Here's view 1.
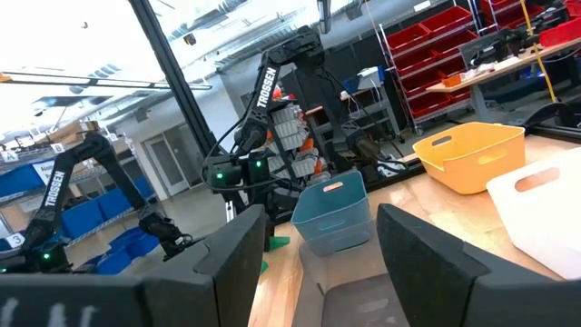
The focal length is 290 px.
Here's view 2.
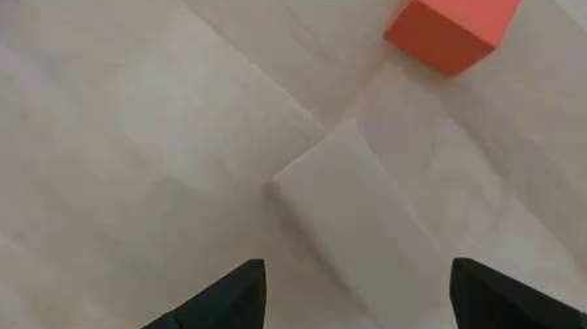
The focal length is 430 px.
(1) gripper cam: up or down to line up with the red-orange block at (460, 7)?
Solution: The gripper should go up.
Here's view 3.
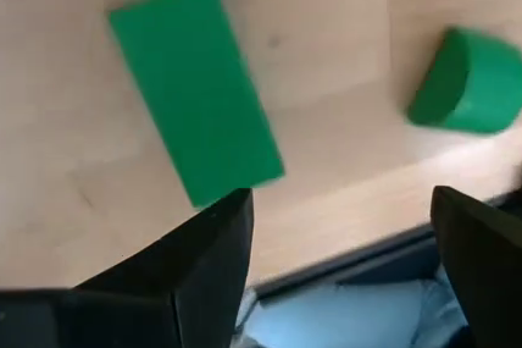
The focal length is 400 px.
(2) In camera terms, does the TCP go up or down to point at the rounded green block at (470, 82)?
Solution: The answer is up.
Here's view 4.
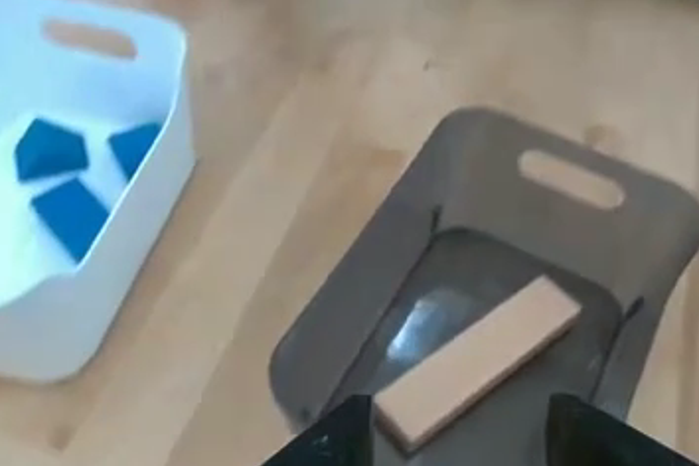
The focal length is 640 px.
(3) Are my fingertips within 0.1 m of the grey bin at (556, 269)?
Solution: no
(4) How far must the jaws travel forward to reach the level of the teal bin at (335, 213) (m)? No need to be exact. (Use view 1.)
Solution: 0.32 m ahead.
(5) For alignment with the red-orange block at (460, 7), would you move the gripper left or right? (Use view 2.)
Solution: I'd say right.
